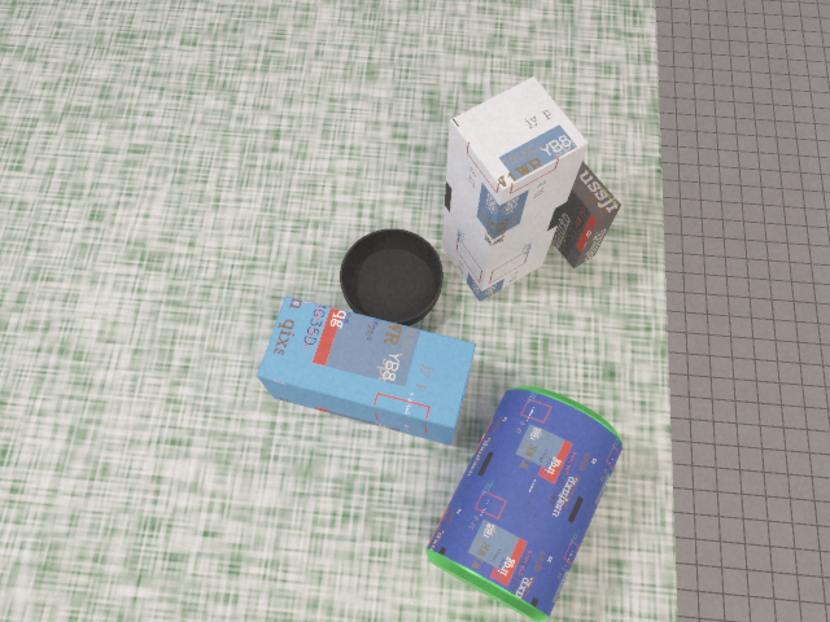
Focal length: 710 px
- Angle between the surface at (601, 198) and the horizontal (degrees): 0°
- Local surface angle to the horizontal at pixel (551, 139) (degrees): 0°
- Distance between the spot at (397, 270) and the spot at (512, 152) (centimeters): 16 cm
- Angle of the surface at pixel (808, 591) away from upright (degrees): 90°
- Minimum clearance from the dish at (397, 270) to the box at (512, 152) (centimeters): 1 cm
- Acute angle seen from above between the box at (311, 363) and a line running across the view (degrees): 15°
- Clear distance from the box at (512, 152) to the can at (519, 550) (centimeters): 7 cm
